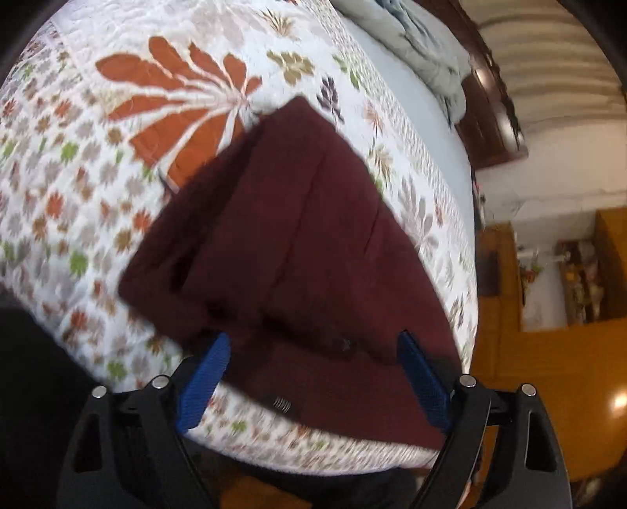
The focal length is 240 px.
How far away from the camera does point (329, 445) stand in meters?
0.213

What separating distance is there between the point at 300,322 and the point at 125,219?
13.4 cm

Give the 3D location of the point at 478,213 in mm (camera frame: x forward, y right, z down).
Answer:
(1653, 1400, -454)

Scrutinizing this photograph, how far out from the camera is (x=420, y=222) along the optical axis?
1.390 ft

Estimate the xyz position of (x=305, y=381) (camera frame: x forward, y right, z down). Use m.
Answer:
(0.182, -0.006, 0.094)

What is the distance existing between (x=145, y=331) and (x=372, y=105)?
50.0 centimetres

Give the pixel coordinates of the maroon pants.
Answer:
[298, 243]

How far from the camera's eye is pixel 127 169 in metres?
0.099

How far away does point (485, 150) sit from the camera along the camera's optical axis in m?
1.357

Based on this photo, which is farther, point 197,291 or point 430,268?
point 430,268

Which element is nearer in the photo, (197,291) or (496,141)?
(197,291)

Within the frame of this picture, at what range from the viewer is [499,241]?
1.770 m

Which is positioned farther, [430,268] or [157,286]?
[430,268]

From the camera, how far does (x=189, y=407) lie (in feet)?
0.216

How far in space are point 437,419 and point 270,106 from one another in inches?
9.78

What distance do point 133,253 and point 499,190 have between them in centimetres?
244.0

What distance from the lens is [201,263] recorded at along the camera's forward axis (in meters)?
0.126

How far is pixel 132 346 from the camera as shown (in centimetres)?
10.6

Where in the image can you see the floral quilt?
(78,196)
